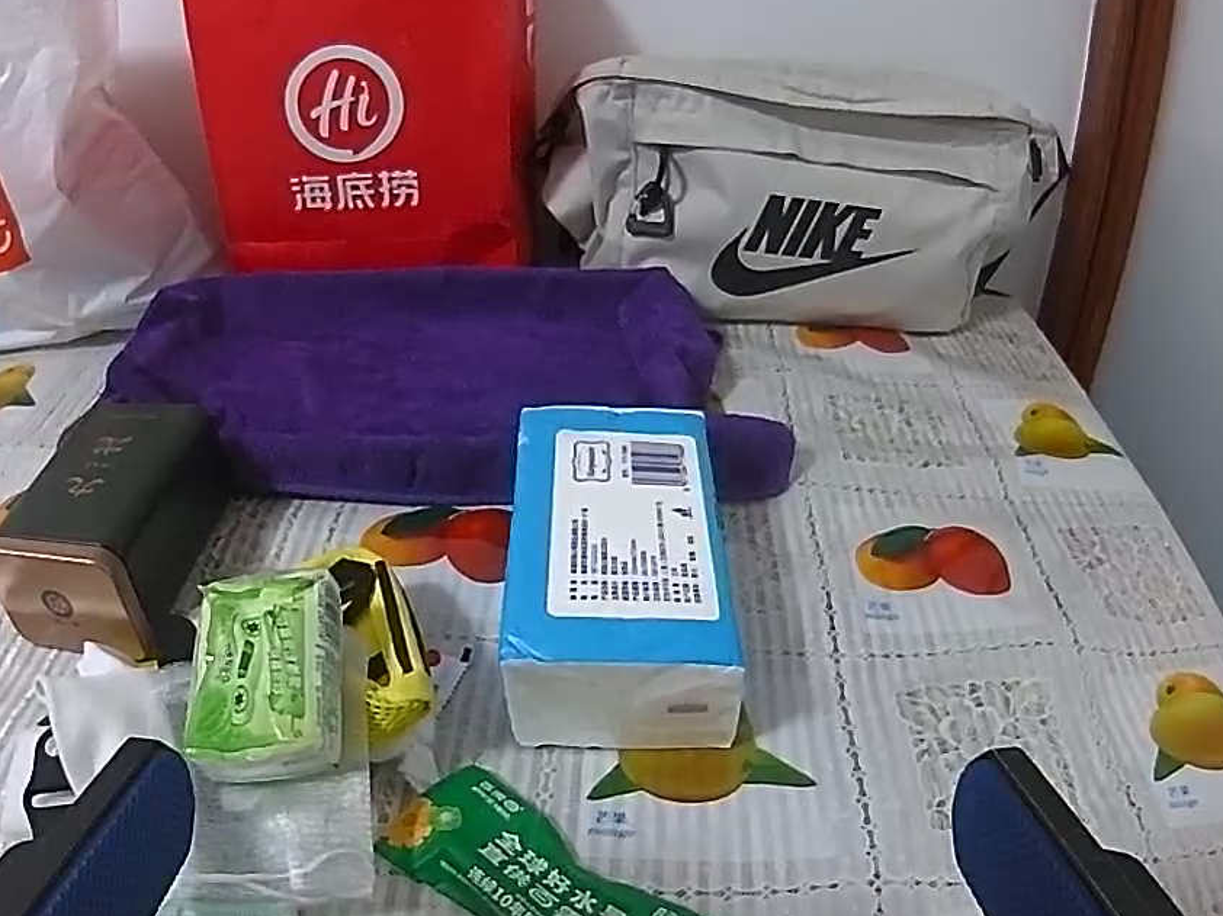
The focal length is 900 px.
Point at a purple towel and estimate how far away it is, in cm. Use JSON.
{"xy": [342, 386], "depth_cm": 54.8}
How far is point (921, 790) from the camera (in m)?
0.32
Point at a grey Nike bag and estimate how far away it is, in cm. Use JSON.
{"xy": [793, 189], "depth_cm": 56.5}
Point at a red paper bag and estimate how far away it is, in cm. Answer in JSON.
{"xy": [358, 64], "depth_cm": 53.4}
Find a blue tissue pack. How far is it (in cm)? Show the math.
Position in the image: (616, 608)
Opposite edges: (507, 577), (729, 577)
Apparent size = 729 - 507 = 222 px
Physical size: about 8.6 cm
Distance from the camera = focal length * physical size / apparent size = 900 * 8.6 / 222 = 34.9 cm
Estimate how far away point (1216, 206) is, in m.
0.53
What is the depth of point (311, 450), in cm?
44.8
